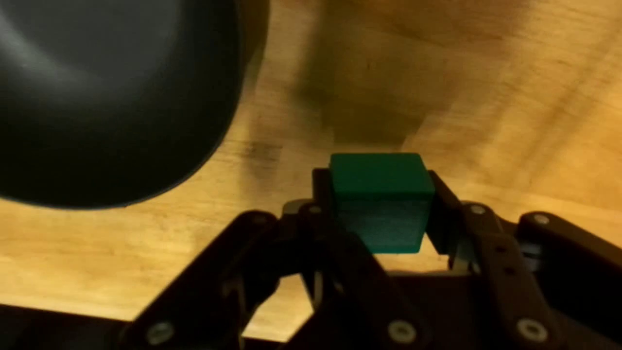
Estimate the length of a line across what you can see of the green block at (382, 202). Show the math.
Actual size ≈ 4.5 cm
Opposite edges: (382, 153), (383, 253)
Apparent size = sqrt((383 - 382)^2 + (253 - 153)^2) = 100 px
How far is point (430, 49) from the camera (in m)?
0.186
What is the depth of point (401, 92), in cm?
19.8
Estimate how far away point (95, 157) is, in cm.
18.6
